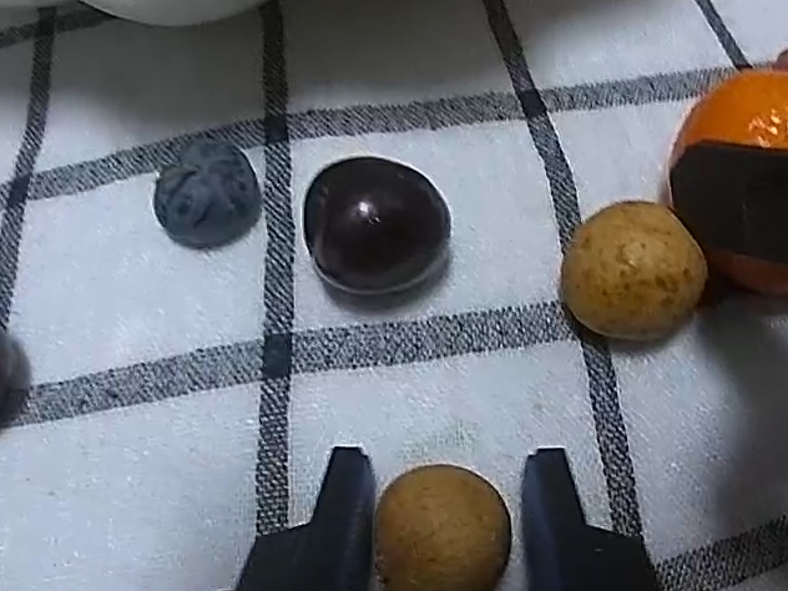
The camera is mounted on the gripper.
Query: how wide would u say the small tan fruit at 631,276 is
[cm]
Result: Around 2.5 cm
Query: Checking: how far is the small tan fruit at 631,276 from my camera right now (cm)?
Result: Around 13.0 cm
